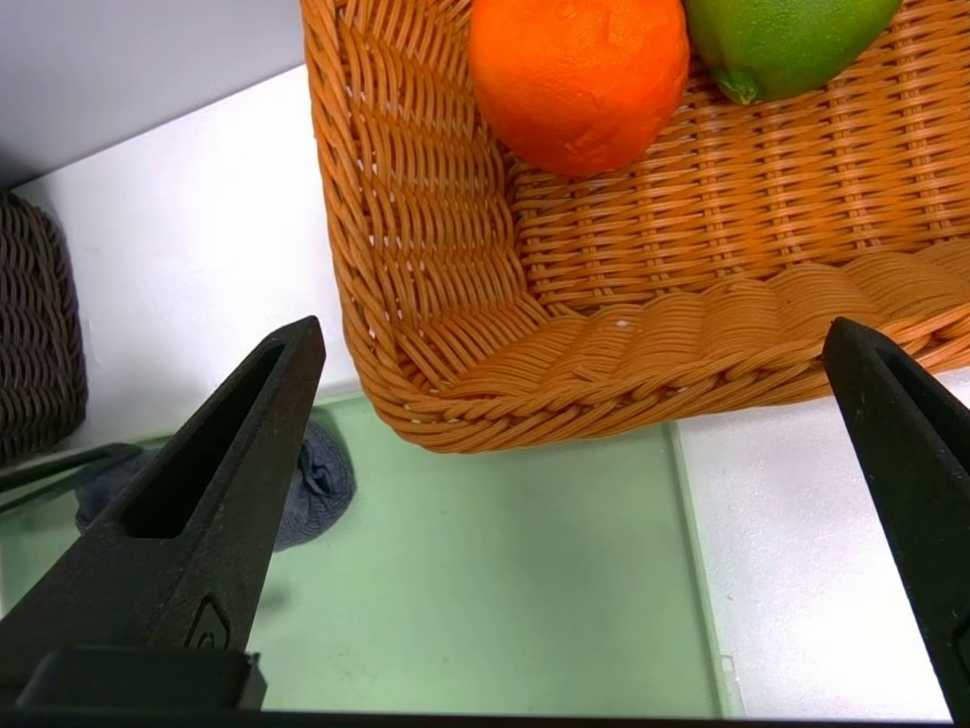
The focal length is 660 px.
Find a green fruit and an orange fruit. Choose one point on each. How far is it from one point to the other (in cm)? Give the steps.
Green fruit: at (776, 47), depth ≈ 19.3 cm
Orange fruit: at (578, 62), depth ≈ 19.1 cm
Gap in the image plane ≈ 5.9 cm
Depth gap = 19.3 - 19.1 = 0.2 cm
Distance = √(gap in the image plane² + depth gap²) = √(5.9² + 0.2²) = 5.9 cm
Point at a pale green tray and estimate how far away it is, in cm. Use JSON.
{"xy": [493, 595], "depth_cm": 27.7}
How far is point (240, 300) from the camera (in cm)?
33.0
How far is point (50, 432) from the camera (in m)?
0.345
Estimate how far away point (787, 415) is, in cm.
24.5
